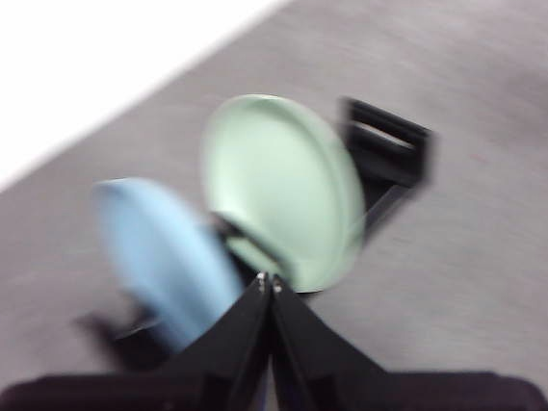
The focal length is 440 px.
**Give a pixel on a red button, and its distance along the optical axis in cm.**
No red button in this image

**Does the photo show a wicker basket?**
Nope

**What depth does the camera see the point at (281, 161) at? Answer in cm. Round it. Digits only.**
45

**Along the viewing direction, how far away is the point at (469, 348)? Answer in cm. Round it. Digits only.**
41

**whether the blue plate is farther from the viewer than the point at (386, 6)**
Nope

